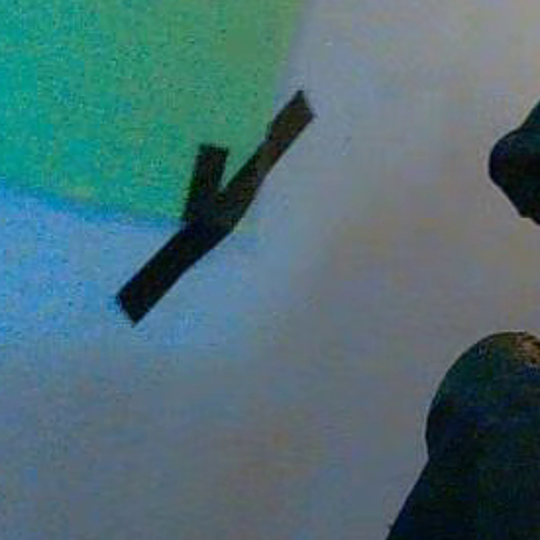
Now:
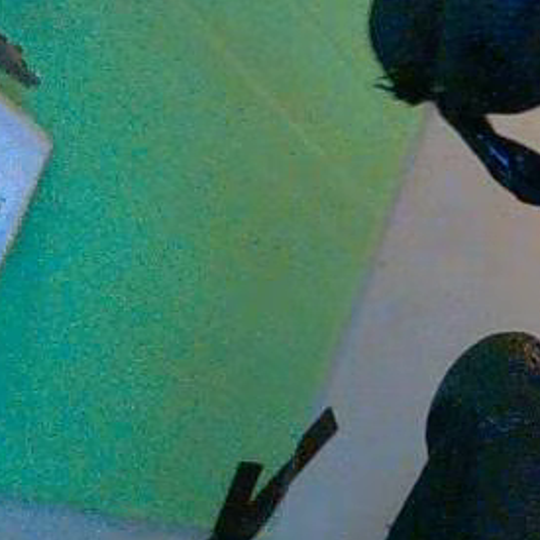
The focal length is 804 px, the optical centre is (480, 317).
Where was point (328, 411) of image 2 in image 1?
[300, 94]
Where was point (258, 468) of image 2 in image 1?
[223, 153]
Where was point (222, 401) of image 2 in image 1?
[170, 73]
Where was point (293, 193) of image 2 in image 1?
out of view
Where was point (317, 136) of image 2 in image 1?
out of view
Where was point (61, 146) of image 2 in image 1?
out of view
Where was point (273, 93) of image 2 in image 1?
out of view
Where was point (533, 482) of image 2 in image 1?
on the gripper
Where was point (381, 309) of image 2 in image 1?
out of view
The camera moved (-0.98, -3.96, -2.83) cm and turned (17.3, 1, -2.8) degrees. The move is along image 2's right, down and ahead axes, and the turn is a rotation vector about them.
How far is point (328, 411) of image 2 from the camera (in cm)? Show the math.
Match in image 1: (300, 94)
Lens distortion: small
Without the rotation = (300, 94) rotated by (-17.3, -1, 2.8) degrees = (297, 333)
Disparity in y = 333 - 411 = -78 px
Pixels from centre = 333 - 317 = 16 px
Depth = (focal length · move down - pixels from centre · move ahead) / disparity = (804 · (-3.96) - 16 · (-2.83)) / (-78) = (-3183.84 - (-45.28)) / (-78) = -3138.56 / (-78) = 40.2 cm
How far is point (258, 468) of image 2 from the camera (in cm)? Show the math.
Match in image 1: (223, 153)
Lens distortion: small
Without the rotation = (223, 153) rotated by (-17.3, -1, 2.8) degrees = (214, 385)
Disparity in y = 385 - 468 = -83 px
Pixels from centre = 385 - 317 = 68 px
Depth = (focal length · move down - pixels from centre · move ahead) / disparity = (804 · (-3.96) - 68 · (-2.83)) / (-83) = (-3183.84 - (-192.44)) / (-83) = -2991.4 / (-83) = 36.0 cm
